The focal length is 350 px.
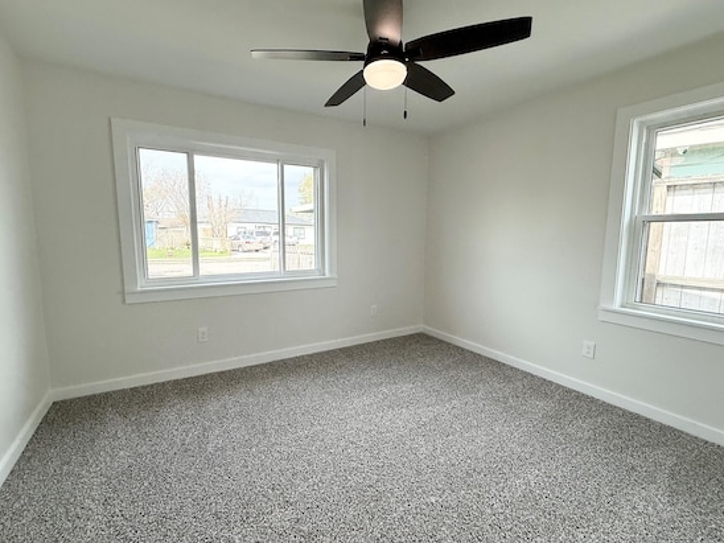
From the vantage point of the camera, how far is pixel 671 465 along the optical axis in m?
1.95

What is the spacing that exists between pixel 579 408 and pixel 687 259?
48.1 inches

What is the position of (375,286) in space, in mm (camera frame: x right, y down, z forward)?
(147, 165, 3950)

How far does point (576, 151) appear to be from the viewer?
2.76 metres

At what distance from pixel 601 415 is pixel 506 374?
0.76m

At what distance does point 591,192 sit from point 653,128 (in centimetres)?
51

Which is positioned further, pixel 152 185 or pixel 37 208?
pixel 152 185

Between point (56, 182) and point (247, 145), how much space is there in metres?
1.39

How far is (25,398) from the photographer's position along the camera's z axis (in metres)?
2.06

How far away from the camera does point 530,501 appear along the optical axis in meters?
1.66

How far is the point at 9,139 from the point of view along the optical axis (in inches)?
78.9

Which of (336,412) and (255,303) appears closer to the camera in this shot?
(336,412)

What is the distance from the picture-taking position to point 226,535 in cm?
142

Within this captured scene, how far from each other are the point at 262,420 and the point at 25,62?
283 centimetres

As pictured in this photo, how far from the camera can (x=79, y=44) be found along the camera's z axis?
2.06 metres

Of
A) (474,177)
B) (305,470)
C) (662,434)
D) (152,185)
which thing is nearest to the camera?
(305,470)

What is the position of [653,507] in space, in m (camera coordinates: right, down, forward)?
(1.33, 1.08, 1.65)

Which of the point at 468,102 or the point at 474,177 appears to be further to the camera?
the point at 474,177

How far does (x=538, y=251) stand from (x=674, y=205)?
91cm

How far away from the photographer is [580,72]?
251 cm

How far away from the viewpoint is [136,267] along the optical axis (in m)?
2.68

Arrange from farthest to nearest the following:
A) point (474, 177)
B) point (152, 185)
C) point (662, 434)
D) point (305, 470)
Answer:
1. point (474, 177)
2. point (152, 185)
3. point (662, 434)
4. point (305, 470)

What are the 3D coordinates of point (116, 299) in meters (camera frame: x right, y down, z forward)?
(-1.90, 0.21, 2.63)
